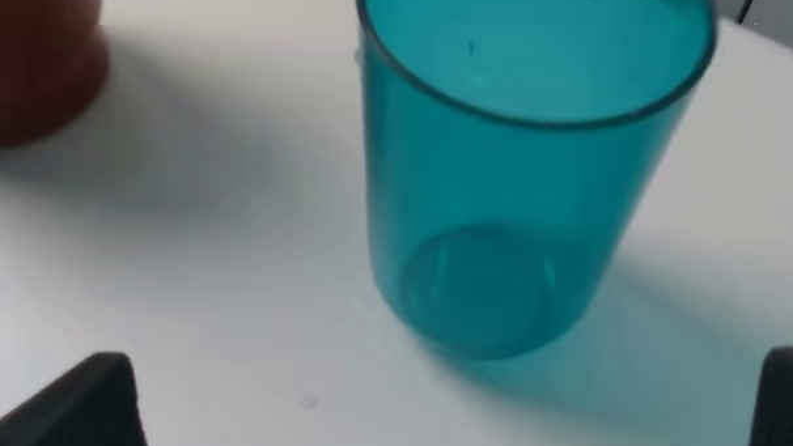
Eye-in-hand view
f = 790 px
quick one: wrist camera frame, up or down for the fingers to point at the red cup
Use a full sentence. Going by the hand-eye camera, the hand must shift toward the red cup up.
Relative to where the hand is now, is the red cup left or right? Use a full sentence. Aligning the TCP with the red cup requires a shift to the left.
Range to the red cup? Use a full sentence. The camera sees the red cup at a depth of 26.2 cm.
